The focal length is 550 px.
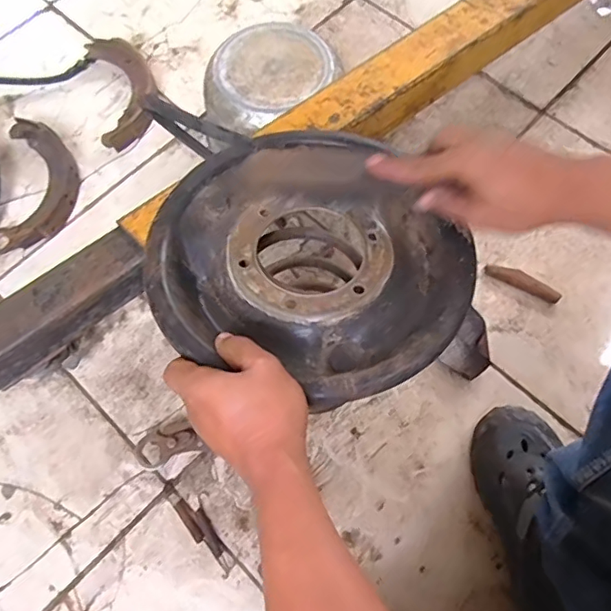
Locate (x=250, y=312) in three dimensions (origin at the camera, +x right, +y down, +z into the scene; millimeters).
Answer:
(-45, 5, 444)

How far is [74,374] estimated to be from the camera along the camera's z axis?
743 millimetres

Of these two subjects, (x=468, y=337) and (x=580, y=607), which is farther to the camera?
(x=468, y=337)

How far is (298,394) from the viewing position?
0.38 m

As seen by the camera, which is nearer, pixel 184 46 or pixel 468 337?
pixel 468 337

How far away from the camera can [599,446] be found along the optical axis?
49.2 centimetres

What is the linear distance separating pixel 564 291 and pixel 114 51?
31.66 inches

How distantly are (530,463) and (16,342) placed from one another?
1.934ft

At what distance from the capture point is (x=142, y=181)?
0.85 m

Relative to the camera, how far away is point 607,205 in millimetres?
359

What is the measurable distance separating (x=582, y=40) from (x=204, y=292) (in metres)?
0.85

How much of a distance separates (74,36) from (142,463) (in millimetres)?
755

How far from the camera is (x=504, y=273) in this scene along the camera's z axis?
0.79 m

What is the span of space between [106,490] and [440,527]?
0.41 meters

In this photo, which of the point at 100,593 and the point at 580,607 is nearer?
the point at 580,607

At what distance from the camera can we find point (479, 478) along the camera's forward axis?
652 mm

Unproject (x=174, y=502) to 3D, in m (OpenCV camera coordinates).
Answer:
(-0.162, 0.244, 0.683)

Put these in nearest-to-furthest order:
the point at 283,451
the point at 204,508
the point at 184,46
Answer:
the point at 283,451
the point at 204,508
the point at 184,46

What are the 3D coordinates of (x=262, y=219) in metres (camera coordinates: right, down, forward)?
(-0.038, -0.077, 0.491)

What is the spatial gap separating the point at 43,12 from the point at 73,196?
0.41 m

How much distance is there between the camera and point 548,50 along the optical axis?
93.7 cm

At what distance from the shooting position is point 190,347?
0.41 metres

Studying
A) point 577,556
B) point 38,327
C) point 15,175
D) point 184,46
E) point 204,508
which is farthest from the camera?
point 184,46
